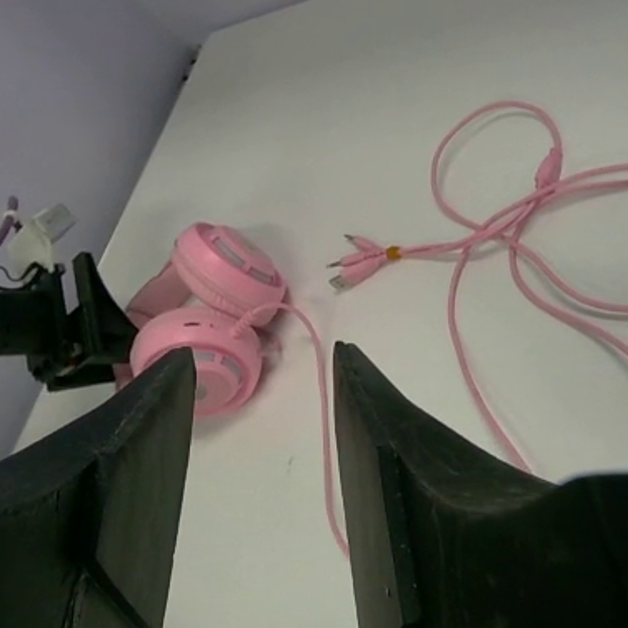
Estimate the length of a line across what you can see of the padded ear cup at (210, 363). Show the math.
Physical span ≈ 9.8 cm
Edges: (148, 321), (252, 391)
Span in the image = √((252 − 148)² + (391 − 321)²) = 125 px
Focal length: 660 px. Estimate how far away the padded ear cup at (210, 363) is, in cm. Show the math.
Depth = focal length × physical span / span in the image = 660 × 9.8 / 125 = 51.7 cm
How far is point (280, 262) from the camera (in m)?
0.601
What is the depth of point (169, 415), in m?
0.114
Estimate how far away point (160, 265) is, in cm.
73.7
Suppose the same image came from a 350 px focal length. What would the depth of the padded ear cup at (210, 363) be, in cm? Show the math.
Depth = focal length × physical span / span in the image = 350 × 9.8 / 125 = 27.4 cm
